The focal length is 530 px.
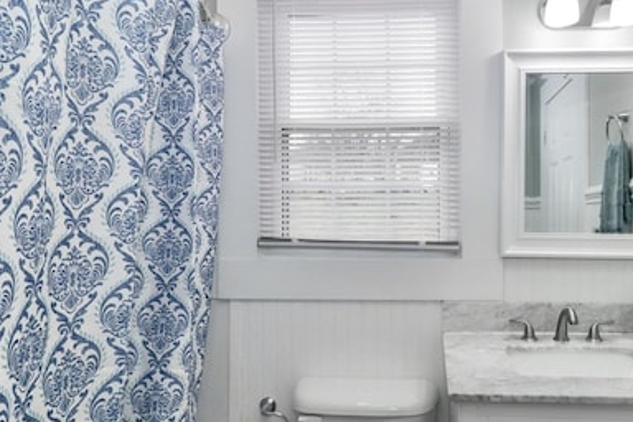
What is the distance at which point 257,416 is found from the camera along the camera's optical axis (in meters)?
1.91

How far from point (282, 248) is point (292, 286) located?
0.45 feet

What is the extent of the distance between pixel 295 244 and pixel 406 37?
32.3 inches

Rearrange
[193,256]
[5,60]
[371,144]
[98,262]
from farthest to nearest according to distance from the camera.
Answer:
1. [371,144]
2. [193,256]
3. [98,262]
4. [5,60]

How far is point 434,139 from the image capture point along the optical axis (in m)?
1.83

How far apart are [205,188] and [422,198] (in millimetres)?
719

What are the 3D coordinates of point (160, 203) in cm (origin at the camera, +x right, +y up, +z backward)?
(-40, 2, -149)

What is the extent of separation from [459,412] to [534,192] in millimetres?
841

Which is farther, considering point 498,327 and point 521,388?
point 498,327

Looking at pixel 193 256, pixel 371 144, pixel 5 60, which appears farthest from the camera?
pixel 371 144

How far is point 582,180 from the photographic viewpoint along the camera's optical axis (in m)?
1.70

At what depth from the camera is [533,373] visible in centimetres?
153

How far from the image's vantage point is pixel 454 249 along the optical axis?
1792 millimetres

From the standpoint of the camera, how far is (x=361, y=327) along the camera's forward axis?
185 cm

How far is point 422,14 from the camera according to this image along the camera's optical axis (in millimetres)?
1851

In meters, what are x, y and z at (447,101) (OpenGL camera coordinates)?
(0.46, 0.38, -1.83)

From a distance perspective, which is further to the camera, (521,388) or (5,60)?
(521,388)

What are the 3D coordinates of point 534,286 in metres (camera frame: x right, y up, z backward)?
(0.75, -0.26, -1.74)

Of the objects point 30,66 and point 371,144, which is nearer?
point 30,66

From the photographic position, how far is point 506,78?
174 centimetres

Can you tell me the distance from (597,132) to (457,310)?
0.77 metres

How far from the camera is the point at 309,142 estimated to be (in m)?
1.91

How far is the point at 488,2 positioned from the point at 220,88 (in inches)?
37.4
